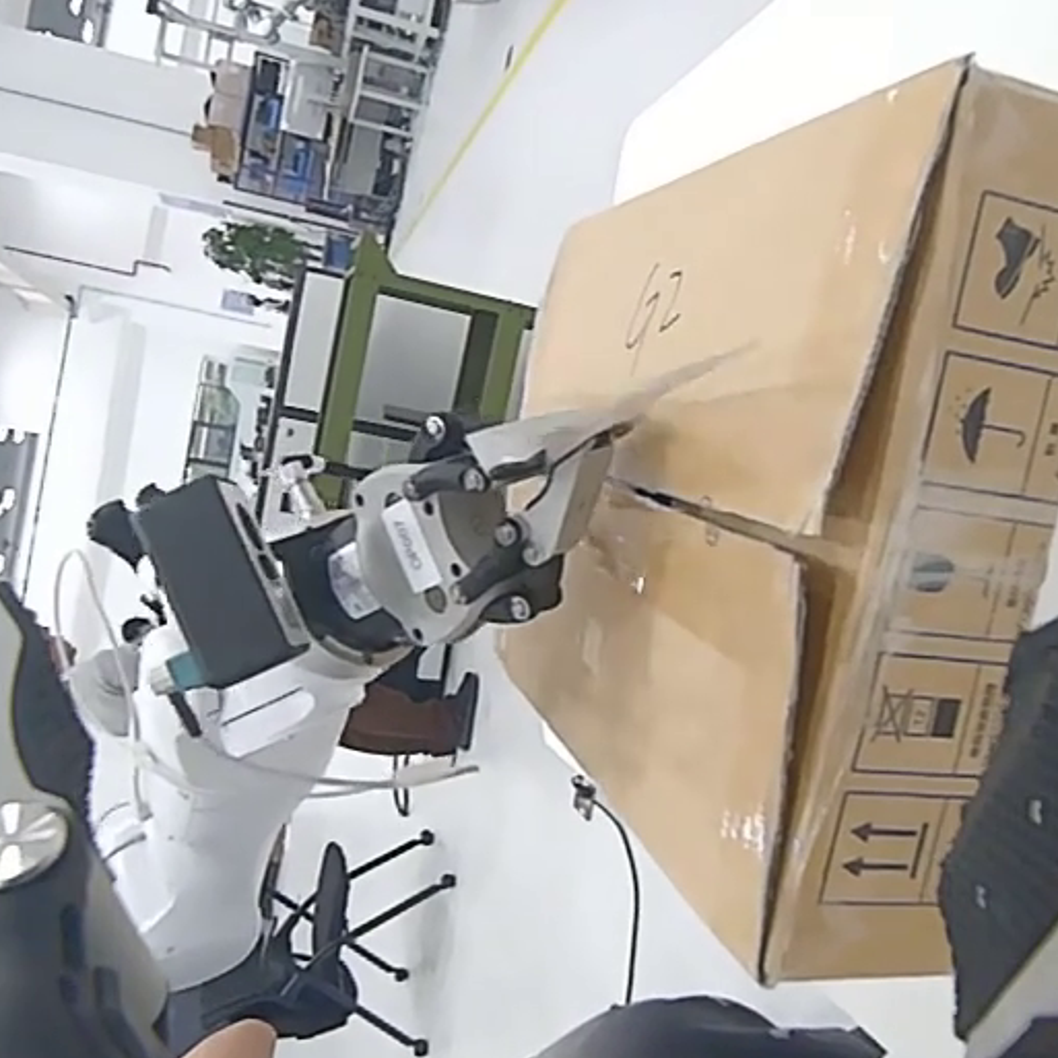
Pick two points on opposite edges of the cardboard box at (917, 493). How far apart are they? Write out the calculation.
Real size ≈ 24.4 cm
Opposite edges: (764, 973), (1046, 94)
Apparent size = √((1046 − 764)² + (973 − 94)²) = 923 px
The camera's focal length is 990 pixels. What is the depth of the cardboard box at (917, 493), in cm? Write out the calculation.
Depth = focal length × real size / apparent size = 990 × 24.4 / 923 = 26.2 cm
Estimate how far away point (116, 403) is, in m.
6.33
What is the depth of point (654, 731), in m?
0.34
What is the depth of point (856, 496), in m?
0.26
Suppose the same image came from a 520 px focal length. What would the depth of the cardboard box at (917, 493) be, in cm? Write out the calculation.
Depth = focal length × real size / apparent size = 520 × 24.4 / 923 = 13.7 cm
